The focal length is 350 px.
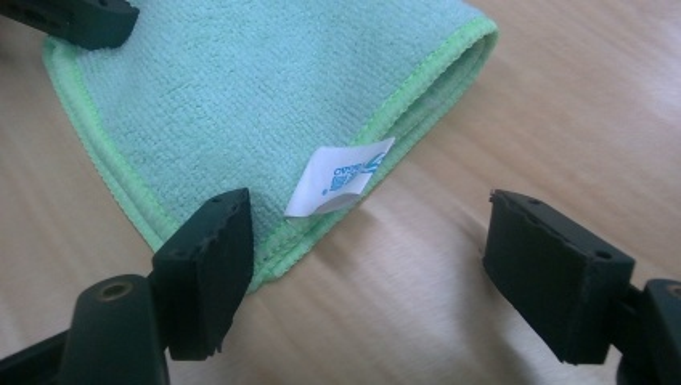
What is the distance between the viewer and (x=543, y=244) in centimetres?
7.0

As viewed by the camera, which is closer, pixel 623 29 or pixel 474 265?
pixel 474 265

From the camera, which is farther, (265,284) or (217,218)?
(265,284)

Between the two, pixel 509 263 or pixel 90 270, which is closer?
pixel 509 263

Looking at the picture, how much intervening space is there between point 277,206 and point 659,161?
0.127 meters

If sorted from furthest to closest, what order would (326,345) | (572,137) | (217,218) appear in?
(572,137), (326,345), (217,218)

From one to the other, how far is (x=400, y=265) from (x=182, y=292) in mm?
63

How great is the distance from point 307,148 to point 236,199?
24mm

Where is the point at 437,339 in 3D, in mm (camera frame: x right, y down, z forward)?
(27, 41, 96)

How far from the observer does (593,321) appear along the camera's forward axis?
0.206 feet

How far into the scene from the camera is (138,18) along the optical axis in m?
0.128

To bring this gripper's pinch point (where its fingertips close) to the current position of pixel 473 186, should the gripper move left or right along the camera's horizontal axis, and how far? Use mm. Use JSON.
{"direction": "right", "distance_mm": 35}

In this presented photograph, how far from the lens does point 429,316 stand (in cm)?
9.8

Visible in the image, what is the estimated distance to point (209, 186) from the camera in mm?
98

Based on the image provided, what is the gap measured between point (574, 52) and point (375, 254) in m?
0.117

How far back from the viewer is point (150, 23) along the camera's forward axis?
12.5cm

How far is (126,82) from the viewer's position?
11.8cm

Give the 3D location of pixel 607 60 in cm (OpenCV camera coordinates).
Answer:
(10.6, -5.2, 13.6)

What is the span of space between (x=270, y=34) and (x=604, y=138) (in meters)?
0.120

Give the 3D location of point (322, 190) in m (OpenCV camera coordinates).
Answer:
(-0.005, -0.001, 0.096)

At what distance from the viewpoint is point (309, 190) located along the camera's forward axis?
3.72 inches

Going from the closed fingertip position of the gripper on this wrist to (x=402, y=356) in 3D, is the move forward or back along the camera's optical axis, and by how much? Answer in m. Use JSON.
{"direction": "back", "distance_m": 0.018}

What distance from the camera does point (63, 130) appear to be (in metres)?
0.131

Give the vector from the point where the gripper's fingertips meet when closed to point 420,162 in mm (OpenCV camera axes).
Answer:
(19, -17, 7)

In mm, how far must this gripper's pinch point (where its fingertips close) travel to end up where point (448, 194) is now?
27

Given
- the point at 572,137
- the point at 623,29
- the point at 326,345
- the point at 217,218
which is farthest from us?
the point at 623,29
